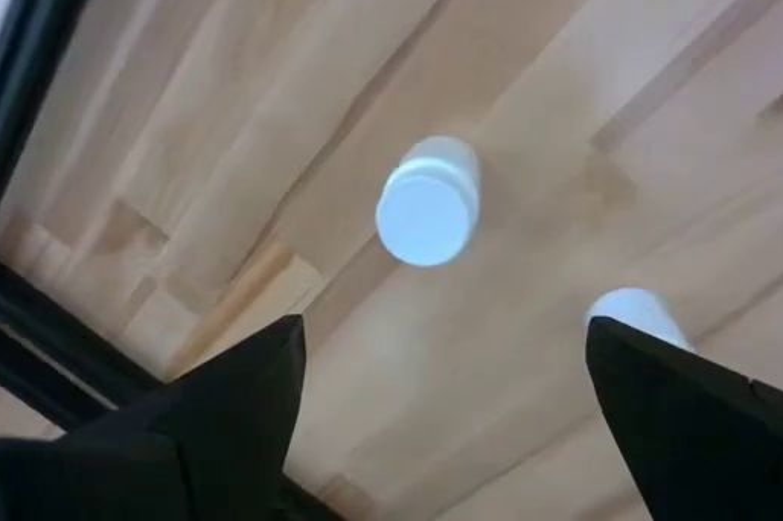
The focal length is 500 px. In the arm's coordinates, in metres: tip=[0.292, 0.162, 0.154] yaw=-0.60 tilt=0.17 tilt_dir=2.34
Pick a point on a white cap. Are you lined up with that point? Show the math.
White cap: pixel (427, 209)
Where the gripper would land: (467, 239)
Offset right in the image ≈ -0.015 m
Offset up in the image ≈ 0.011 m
Image right, in the arm's axes = (cos(yaw), sin(yaw)) = (cos(-0.60), sin(-0.60)) = (0.825, -0.565)
Image up, in the arm's axes = (-sin(yaw), cos(yaw)) = (0.565, 0.825)
Move = offset right × image right + offset up × image up = -0.015 × (0.825, -0.565) + 0.011 × (0.565, 0.825) = (-0.006, 0.018) m
Target = tip + move = (0.292, 0.162) + (-0.006, 0.018) = (0.286, 0.180) m
Distance to move = √((-0.006)² + 0.018²) = 0.019 m
Lined up (within 0.02 m)? 0.019 < 0.02, so yes
